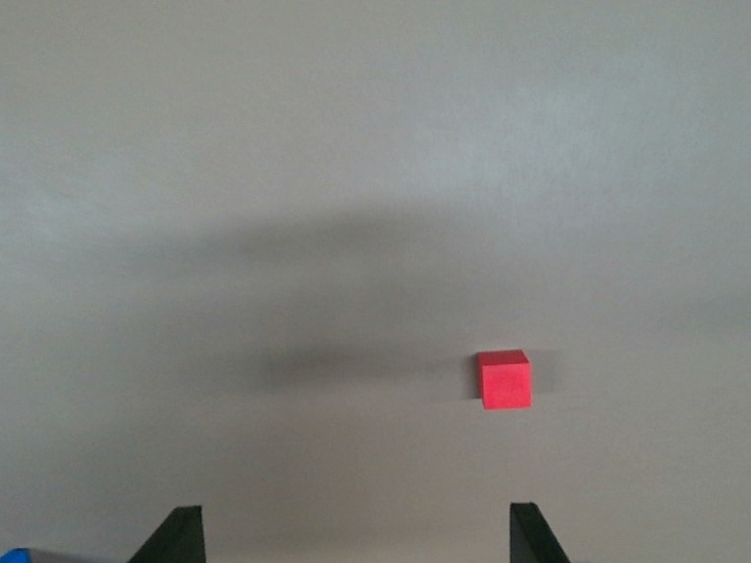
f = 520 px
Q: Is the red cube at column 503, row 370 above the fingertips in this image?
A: yes
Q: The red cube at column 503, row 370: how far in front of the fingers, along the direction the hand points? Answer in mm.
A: 221 millimetres
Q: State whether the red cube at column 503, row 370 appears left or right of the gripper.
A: right
